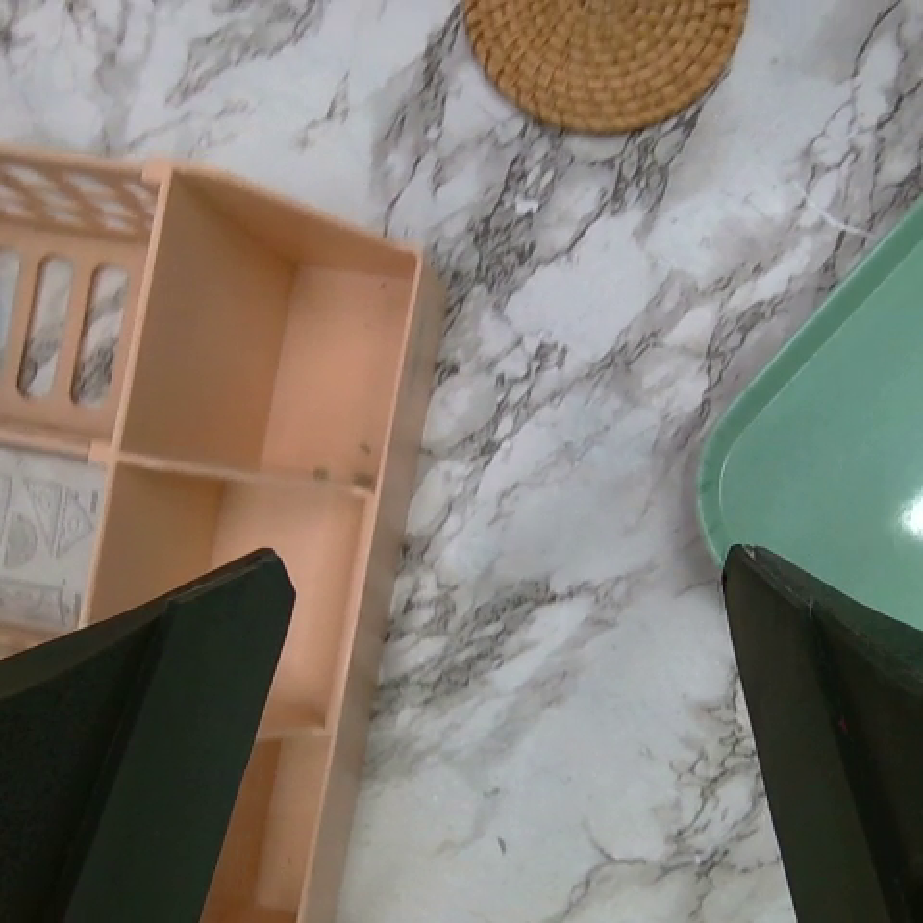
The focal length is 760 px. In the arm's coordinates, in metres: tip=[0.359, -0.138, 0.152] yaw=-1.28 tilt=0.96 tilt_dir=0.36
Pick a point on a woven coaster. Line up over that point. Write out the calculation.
Woven coaster: at (587, 66)
Going straight down, the gripper lands at: (558, 551)
Offset right in the picture: about 0.015 m
Offset up in the picture: about 0.181 m
Picture right, in the arm's axes = (cos(yaw), sin(yaw)) = (cos(-1.28), sin(-1.28)) = (0.287, -0.958)
Picture up, in the arm's axes = (-sin(yaw), cos(yaw)) = (0.958, 0.287)
Move = offset right * picture right + offset up * picture up = 0.015 * (0.287, -0.958) + 0.181 * (0.958, 0.287) = (0.178, 0.038) m
Goal = tip + move = (0.359, -0.138) + (0.178, 0.038) = (0.537, -0.100) m
Length of the move = sqrt(0.178^2 + 0.038^2) = 0.182 m
Lined up before moving (within 0.02 m)? 0.182 >= 0.02, so no
